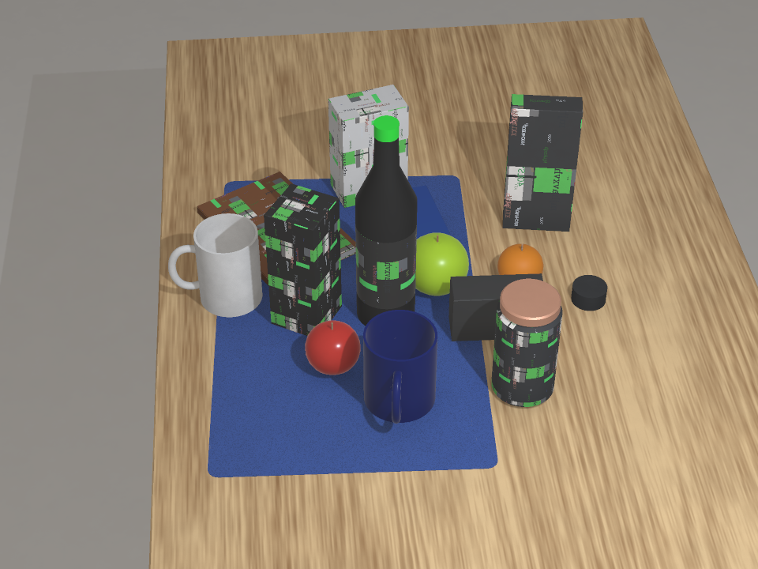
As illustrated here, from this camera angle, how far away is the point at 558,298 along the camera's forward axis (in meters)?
1.681

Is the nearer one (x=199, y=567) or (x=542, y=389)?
(x=199, y=567)

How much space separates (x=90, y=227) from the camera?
9.715ft

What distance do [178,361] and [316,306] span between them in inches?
7.41

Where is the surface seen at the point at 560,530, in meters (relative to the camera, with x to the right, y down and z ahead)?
(0.204, 0.276, 1.617)

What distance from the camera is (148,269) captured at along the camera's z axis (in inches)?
112.77

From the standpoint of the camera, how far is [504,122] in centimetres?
219.6

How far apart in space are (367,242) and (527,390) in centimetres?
26.4

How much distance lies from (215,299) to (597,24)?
91.3 cm

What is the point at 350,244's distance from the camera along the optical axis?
1965 millimetres

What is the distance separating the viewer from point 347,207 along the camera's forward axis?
2.044 m

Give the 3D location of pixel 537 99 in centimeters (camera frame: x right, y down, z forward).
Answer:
(20.7, -24.1, 188.9)

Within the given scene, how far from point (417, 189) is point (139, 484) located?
31.08 inches

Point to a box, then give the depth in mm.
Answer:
(303, 258), 1761 mm

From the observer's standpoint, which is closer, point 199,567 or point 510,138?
point 199,567

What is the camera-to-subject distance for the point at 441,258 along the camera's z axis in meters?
1.854

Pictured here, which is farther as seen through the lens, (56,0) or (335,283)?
(56,0)

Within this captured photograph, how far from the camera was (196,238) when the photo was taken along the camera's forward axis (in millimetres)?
1828
